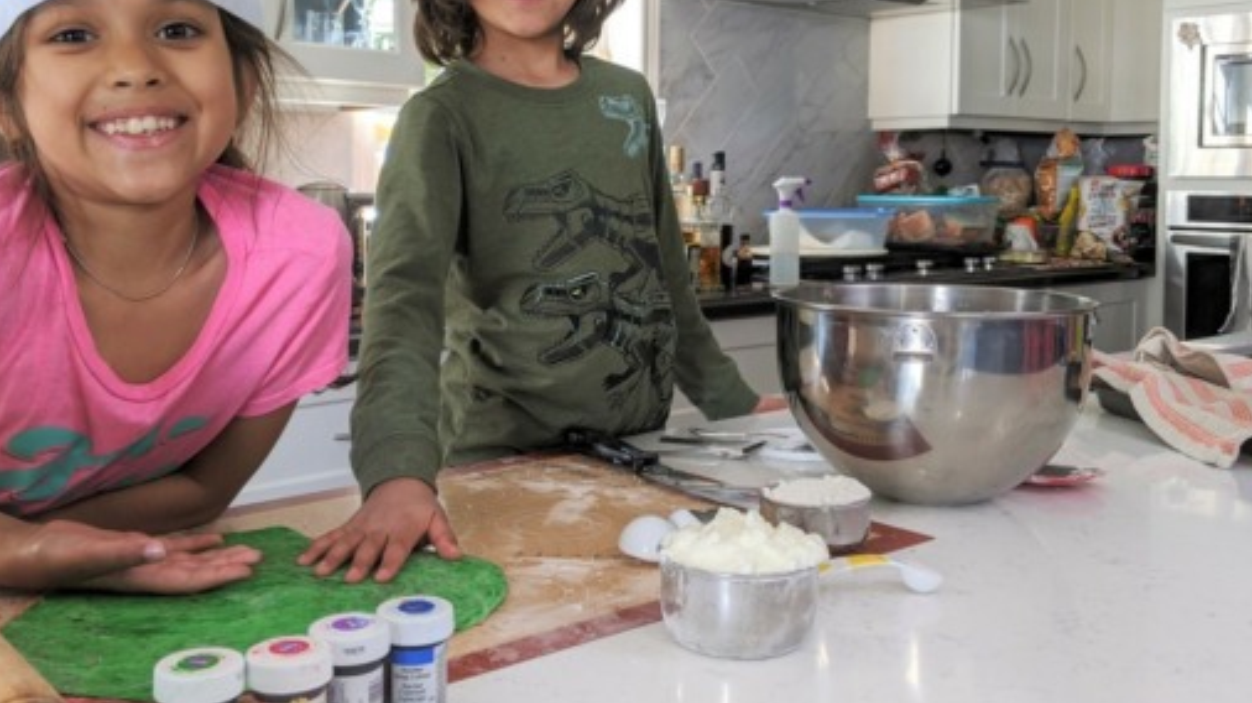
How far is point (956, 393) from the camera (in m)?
0.877
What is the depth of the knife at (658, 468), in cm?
100.5
